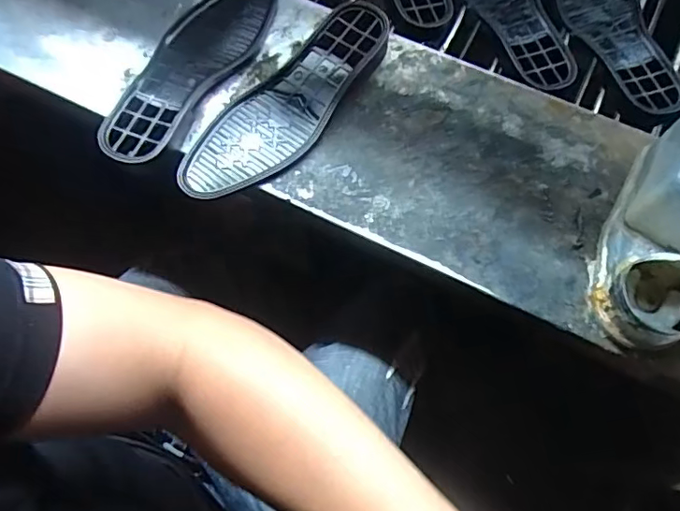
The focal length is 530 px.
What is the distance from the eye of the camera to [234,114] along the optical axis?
55.1cm

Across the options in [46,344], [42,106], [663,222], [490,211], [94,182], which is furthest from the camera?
[94,182]

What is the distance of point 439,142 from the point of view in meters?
0.538

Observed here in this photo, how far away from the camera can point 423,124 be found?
0.542 metres

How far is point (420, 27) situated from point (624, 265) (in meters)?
0.350

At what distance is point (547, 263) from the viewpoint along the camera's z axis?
489 millimetres

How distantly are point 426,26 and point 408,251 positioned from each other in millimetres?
286

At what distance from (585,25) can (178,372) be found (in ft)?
2.045

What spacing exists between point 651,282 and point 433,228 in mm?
196

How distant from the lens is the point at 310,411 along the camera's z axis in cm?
31.7

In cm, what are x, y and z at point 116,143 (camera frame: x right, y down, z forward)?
(-22.2, -11.2, 53.4)

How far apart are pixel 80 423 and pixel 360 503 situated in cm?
15.9

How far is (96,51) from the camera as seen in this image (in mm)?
589

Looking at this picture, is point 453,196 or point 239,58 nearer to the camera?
point 453,196

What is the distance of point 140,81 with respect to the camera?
1.899 ft

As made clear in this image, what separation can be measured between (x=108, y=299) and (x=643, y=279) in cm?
43.0

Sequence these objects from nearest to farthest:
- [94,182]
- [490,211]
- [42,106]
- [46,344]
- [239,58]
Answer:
[46,344]
[490,211]
[239,58]
[42,106]
[94,182]

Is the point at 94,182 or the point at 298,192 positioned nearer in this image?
the point at 298,192

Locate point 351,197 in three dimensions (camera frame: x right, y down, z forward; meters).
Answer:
(0.011, -0.057, 0.521)

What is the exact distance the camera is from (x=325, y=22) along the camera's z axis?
57.6cm

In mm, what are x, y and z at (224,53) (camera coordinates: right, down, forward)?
(-125, -220, 578)

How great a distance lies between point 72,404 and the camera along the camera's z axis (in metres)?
0.289

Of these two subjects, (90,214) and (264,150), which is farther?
(90,214)
